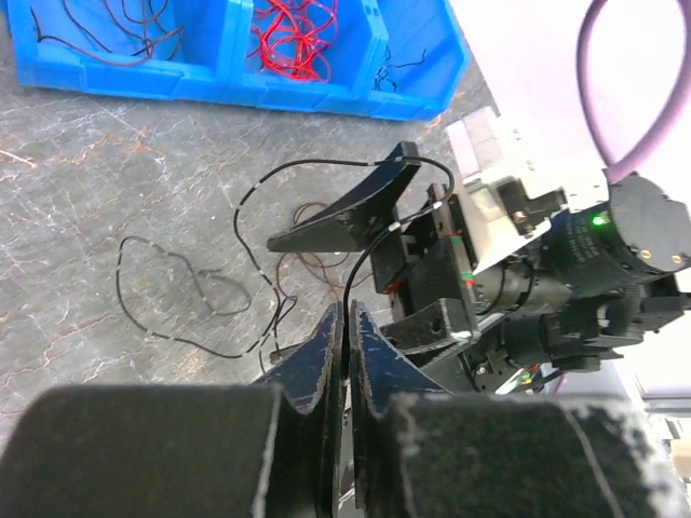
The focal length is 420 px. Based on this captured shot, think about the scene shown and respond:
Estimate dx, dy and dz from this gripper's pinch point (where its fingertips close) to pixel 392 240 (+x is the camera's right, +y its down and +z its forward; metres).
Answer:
(0.030, -0.033, 0.140)

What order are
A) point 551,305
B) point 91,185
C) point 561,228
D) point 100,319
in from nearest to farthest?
point 561,228 → point 551,305 → point 100,319 → point 91,185

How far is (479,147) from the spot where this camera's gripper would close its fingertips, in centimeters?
10.0

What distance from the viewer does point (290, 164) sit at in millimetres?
458

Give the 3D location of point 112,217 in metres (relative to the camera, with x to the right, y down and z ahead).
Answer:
(-0.195, -0.035, 0.342)

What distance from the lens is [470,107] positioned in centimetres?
70.5

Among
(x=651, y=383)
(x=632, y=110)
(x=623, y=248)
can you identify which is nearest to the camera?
(x=623, y=248)

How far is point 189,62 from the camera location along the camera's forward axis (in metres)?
0.404

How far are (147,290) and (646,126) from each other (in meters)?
0.719

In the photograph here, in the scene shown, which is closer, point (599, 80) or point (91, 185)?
point (91, 185)

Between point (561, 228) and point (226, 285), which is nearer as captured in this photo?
point (561, 228)

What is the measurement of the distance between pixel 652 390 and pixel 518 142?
2.525 ft

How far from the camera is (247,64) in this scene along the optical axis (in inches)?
17.90

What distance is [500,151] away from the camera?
18.2 cm

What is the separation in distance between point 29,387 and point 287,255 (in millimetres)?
228

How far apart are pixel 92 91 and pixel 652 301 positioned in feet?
1.469

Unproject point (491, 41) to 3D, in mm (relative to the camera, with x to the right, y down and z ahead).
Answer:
(254, -398, 764)

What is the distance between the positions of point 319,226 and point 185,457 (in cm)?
25.8

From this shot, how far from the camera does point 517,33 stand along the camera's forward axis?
73.1cm

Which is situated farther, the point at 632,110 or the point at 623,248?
the point at 632,110

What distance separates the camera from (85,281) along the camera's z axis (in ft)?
1.046

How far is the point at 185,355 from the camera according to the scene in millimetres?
344

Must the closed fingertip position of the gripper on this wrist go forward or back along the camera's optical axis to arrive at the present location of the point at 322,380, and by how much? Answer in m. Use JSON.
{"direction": "back", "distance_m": 0.065}

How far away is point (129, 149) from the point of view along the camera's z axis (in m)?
0.364

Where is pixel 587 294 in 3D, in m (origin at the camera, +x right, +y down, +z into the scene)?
(0.141, 0.020, 0.252)

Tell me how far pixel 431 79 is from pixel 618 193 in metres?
0.396

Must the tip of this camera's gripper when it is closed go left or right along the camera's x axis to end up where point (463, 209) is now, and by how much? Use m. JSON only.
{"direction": "right", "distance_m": 0.062}
